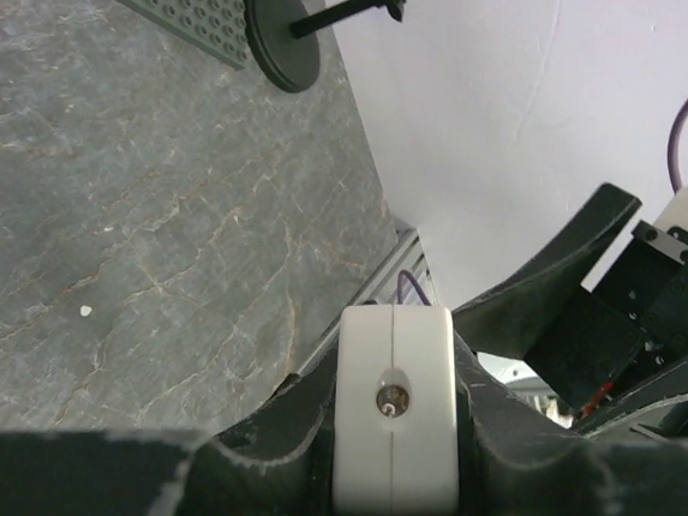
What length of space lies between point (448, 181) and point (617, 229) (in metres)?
0.53

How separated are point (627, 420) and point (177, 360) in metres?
0.31

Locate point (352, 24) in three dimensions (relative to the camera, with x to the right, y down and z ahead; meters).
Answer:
(0.014, -0.314, 0.704)

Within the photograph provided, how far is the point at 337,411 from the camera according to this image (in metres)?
0.08

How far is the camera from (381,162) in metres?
0.77

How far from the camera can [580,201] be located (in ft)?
2.23

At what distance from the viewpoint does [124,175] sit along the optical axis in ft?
1.22

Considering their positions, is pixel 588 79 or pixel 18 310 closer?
pixel 18 310

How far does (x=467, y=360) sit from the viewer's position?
0.365 feet

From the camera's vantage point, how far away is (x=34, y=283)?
31.1cm

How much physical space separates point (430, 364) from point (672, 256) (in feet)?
0.65

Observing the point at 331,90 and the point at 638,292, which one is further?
the point at 331,90

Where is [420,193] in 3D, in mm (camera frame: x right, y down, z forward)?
(117, -96, 771)

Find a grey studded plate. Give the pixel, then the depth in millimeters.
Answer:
[198, 13], 439 millimeters

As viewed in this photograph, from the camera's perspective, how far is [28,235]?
1.020ft

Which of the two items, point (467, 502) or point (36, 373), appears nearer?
point (467, 502)

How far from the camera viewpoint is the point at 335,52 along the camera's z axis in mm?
661

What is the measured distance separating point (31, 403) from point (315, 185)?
1.145 ft
